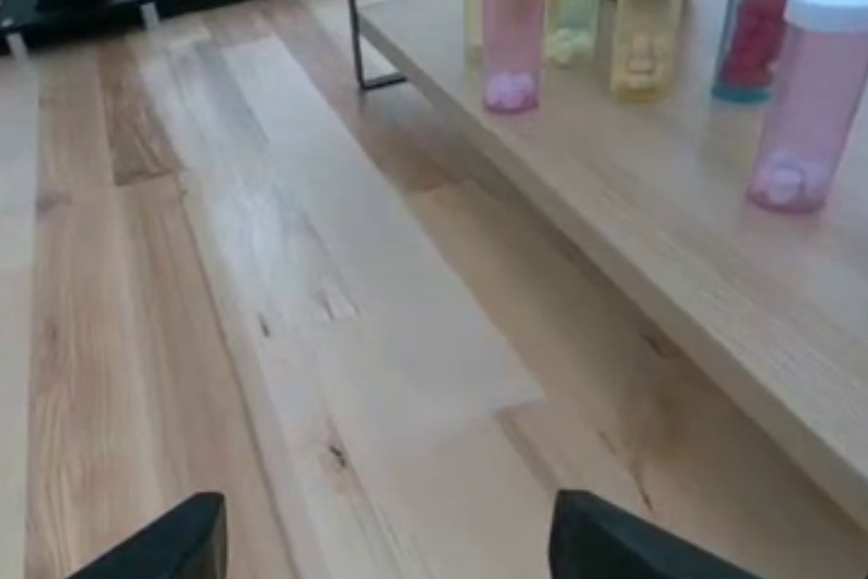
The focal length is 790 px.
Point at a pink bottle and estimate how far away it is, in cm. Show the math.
Position in the image: (842, 6)
Opposite edges: (779, 74), (857, 105)
Apparent span = sqrt((857 - 779)**2 + (105 - 74)**2) = 84 px
Physical span ~ 2.3 cm
Distance = focal length * physical span / apparent span = 790 * 2.3 / 84 = 21.6 cm
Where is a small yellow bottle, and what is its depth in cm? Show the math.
Position in the image: (649, 73)
Opposite edges: (616, 24), (678, 30)
Apparent span = sqrt((678 - 616)**2 + (30 - 24)**2) = 62 px
Physical span ~ 2.3 cm
Distance = focal length * physical span / apparent span = 790 * 2.3 / 62 = 29.3 cm
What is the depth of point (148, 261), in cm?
36.1
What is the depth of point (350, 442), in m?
0.259
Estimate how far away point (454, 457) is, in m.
0.248
